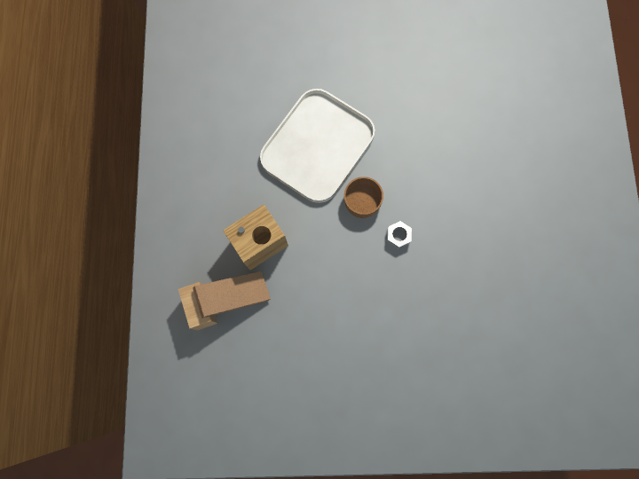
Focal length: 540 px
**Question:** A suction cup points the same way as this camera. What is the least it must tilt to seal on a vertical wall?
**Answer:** 77°

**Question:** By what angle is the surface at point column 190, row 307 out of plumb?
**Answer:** 90°

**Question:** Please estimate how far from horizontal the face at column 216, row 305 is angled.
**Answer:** 31°

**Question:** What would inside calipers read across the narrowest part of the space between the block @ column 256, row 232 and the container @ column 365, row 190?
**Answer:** 11.6cm

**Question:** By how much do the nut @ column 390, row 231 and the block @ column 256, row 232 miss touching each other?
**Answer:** 16.6cm

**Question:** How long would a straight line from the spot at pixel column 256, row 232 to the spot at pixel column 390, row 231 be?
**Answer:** 22.0cm

